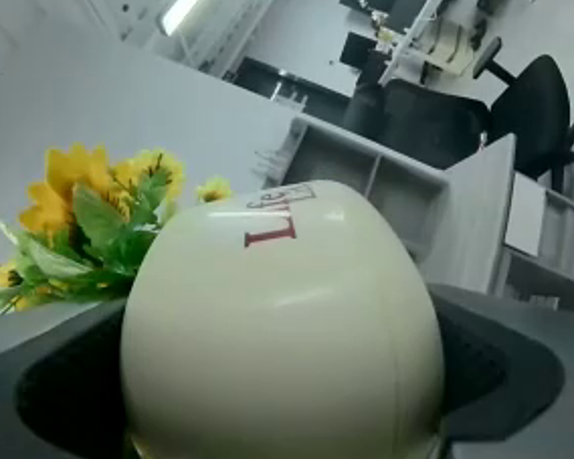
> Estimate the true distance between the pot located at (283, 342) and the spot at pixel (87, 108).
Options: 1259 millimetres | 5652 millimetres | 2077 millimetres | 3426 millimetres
1259 millimetres
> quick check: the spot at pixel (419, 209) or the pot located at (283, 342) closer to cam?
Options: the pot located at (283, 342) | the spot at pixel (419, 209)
the pot located at (283, 342)
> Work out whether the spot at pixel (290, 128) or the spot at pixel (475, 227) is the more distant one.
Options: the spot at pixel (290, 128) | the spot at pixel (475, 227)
the spot at pixel (290, 128)
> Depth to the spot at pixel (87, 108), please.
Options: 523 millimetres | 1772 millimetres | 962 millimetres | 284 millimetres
962 millimetres
